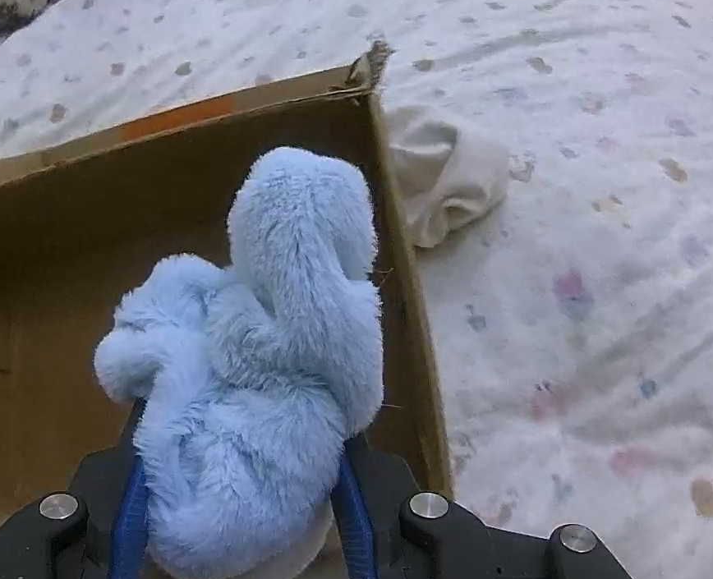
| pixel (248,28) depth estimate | 22.7 in |
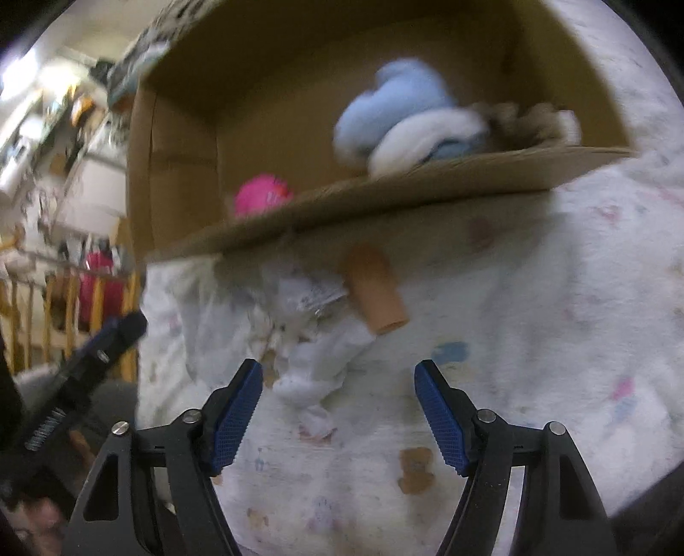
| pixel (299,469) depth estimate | 5.6 in |
